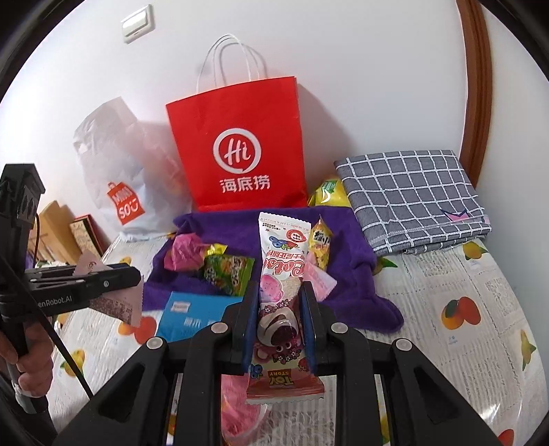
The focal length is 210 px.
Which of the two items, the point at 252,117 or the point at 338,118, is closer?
the point at 252,117

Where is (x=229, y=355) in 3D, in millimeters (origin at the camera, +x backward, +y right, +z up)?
(-67, -17, -48)

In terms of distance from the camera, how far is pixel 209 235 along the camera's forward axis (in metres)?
0.42

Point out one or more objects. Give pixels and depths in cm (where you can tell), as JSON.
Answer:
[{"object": "towel", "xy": [351, 275], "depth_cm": 29.1}, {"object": "fruit-print cover", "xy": [466, 309]}, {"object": "folded grey checked cloth", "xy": [414, 198], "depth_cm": 36.0}, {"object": "long pink-and-white ice-cream-print packet", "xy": [280, 261], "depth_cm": 12.5}, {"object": "yellow bag", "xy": [329, 193], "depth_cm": 40.6}]

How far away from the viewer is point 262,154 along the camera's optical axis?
350 millimetres

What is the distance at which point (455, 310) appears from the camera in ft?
0.67

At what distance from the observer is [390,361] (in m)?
0.06

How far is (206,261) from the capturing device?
27.4cm

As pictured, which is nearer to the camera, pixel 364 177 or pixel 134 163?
pixel 134 163

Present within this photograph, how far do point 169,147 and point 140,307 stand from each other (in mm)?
402

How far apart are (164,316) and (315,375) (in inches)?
8.32

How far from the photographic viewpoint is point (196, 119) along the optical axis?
1.037ft

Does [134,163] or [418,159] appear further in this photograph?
[418,159]

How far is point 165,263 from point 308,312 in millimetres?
268

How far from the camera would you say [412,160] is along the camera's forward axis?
39.2 centimetres

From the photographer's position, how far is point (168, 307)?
0.22m

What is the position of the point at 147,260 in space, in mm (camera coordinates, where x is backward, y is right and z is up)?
(-381, -264, -75)

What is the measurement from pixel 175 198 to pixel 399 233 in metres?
0.43
